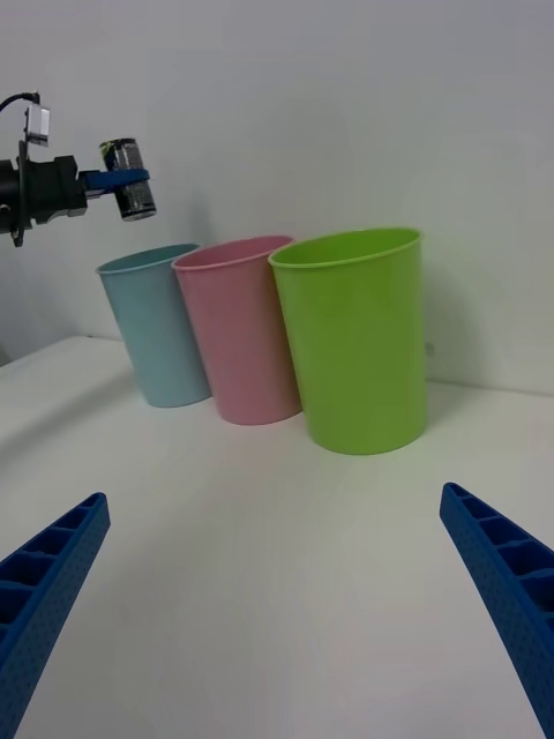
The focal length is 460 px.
Operator: Any held can in view?
Robot: Yes.
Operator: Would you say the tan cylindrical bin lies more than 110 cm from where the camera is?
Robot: This photo doesn't show any tan cylindrical bin.
Operator: Find the light blue bin. Give the pixel, then the depth in centimeters.
Robot: 155,328, 62.7 cm
